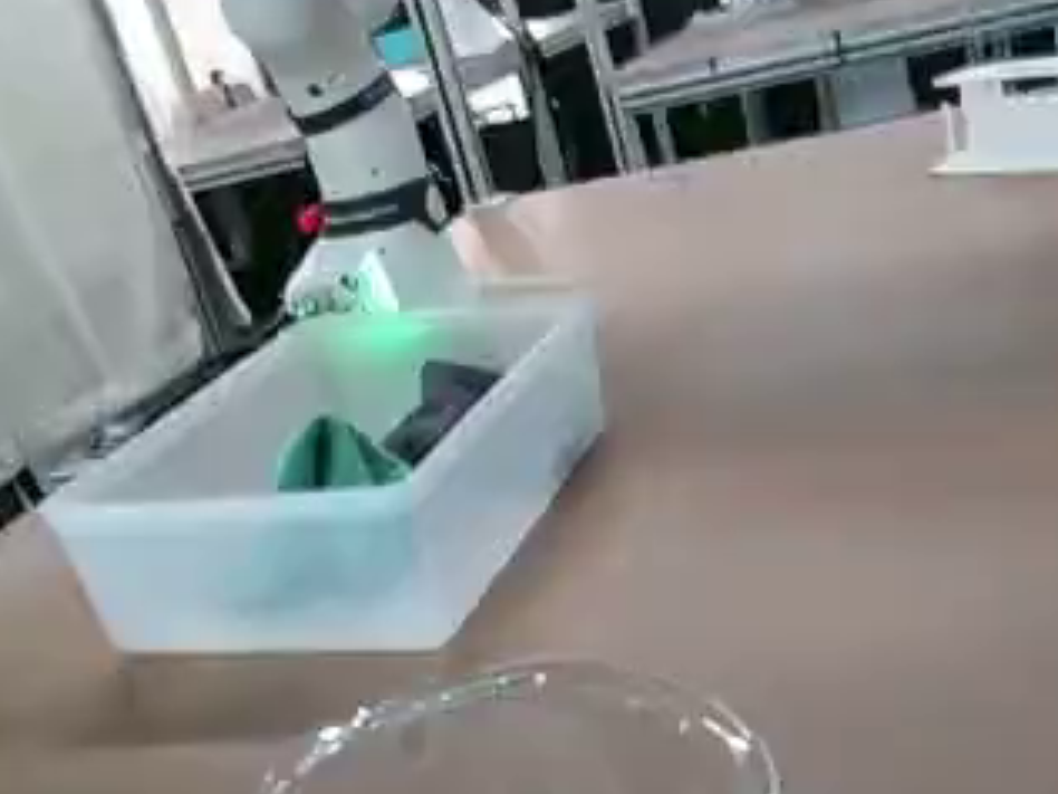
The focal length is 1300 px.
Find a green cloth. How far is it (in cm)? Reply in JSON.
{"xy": [333, 457], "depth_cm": 79.8}
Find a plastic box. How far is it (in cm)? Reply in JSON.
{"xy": [199, 561], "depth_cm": 71.3}
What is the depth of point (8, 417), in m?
1.818
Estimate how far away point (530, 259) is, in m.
1.538
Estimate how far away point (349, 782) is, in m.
0.154
